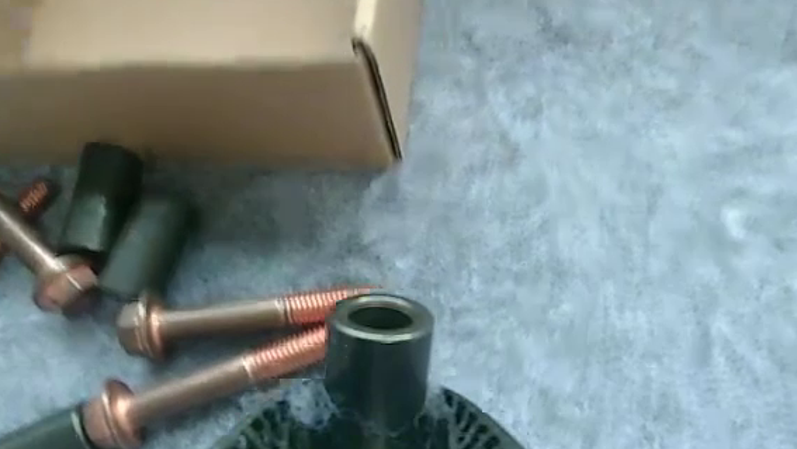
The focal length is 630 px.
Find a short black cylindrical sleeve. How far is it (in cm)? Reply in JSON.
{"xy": [380, 346], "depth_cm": 10.2}
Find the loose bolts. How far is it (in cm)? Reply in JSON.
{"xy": [224, 317], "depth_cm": 18.0}
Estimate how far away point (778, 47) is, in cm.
19.4
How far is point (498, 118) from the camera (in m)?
0.20
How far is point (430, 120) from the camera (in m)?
0.20
